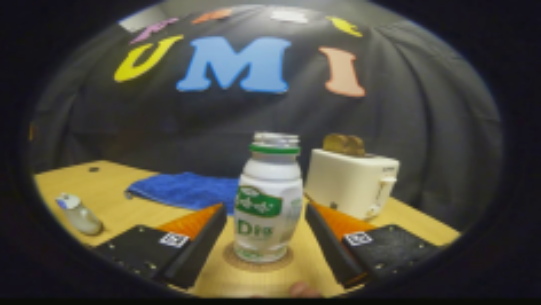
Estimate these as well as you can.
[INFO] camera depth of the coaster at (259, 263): 128 millimeters
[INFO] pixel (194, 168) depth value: 433 millimeters
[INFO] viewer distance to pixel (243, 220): 121 millimeters
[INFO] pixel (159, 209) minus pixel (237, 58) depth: -163 millimeters
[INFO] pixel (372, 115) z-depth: 460 millimeters
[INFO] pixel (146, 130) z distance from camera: 375 millimeters
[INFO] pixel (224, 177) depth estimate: 451 millimeters
